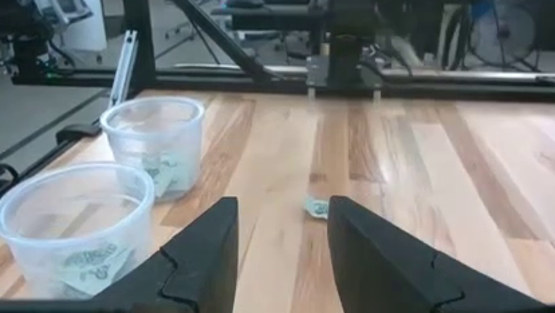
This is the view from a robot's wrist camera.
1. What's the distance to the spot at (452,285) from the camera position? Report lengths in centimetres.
6.5 centimetres
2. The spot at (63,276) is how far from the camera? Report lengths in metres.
0.264 metres
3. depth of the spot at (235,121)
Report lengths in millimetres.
649 millimetres
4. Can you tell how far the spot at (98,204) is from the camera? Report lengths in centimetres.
34.0 centimetres
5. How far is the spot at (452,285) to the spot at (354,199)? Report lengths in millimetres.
397 millimetres
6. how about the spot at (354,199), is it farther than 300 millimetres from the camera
yes
